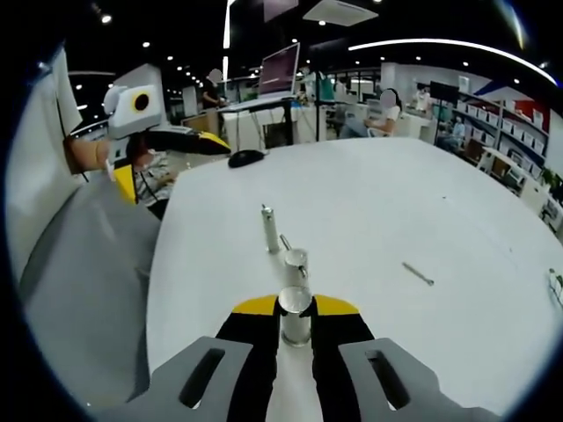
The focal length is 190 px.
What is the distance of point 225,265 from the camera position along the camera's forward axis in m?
0.22

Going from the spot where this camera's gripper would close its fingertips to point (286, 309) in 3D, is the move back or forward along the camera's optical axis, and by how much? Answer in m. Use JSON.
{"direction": "back", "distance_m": 0.028}

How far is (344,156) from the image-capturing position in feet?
1.76

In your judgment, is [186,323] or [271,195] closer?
[186,323]

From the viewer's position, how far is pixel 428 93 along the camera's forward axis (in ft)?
8.51

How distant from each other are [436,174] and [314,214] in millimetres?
452

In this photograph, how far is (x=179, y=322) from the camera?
0.501 feet

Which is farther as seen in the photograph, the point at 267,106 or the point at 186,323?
the point at 267,106

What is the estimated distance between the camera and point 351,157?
52.2 centimetres

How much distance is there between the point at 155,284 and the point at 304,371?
21.3 cm

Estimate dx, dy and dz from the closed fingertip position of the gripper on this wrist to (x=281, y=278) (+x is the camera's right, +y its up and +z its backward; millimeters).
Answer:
(-16, -13, -81)

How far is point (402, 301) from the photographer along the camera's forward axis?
0.538 feet

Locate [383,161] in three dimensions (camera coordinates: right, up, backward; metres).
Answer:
(0.279, 0.160, -0.503)

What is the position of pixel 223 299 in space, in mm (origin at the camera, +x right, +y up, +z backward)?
(-76, -96, -183)

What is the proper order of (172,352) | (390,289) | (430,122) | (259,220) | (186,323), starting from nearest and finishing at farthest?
(172,352)
(186,323)
(390,289)
(259,220)
(430,122)

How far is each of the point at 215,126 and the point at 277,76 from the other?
313.6 centimetres

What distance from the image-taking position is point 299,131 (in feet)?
6.60

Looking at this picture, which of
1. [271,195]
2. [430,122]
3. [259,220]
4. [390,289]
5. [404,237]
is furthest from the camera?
[430,122]

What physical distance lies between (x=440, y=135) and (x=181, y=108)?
6.46 meters

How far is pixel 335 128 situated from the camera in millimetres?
2750

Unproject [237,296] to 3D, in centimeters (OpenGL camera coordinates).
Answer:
(-5.9, -9.2, -18.7)

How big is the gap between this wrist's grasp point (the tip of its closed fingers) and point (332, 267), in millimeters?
100

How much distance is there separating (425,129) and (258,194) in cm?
400.3

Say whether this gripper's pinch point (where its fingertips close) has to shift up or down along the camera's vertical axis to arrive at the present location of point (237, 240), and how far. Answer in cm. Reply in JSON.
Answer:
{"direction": "up", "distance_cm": 2.3}

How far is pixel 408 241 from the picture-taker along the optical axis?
238 millimetres

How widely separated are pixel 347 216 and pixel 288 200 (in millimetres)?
114
